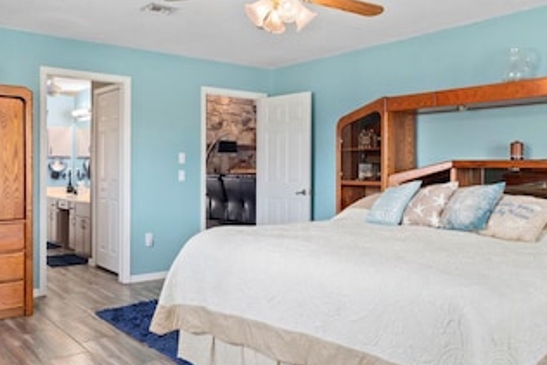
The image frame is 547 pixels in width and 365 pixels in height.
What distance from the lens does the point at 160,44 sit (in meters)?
5.20

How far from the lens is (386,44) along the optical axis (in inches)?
204

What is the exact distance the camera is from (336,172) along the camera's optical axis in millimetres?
5254

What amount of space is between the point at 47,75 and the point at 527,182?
4104 mm

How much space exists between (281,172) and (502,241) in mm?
3171

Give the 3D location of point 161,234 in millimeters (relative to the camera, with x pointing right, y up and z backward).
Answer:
(-1174, -540, -5744)

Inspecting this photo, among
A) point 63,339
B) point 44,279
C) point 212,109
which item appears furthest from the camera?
point 212,109

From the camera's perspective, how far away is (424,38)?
15.9ft

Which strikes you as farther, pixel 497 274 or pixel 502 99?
pixel 502 99

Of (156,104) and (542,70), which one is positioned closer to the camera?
(542,70)

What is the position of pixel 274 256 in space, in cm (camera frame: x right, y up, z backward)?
(0, -36, -269)

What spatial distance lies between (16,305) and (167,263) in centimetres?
177

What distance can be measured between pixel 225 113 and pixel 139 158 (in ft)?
10.4

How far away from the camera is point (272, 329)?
2.59 metres

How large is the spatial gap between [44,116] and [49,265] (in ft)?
7.05

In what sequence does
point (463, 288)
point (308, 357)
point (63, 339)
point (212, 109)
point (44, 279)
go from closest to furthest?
point (463, 288) → point (308, 357) → point (63, 339) → point (44, 279) → point (212, 109)

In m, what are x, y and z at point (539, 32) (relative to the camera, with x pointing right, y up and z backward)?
(1.98, 1.13, -4.04)

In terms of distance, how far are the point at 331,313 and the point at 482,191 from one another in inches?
68.0

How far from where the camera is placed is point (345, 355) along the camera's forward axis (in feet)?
7.33

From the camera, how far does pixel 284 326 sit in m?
2.53

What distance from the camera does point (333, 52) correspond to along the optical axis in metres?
5.64

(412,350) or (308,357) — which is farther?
(308,357)

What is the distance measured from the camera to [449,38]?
4.64 meters
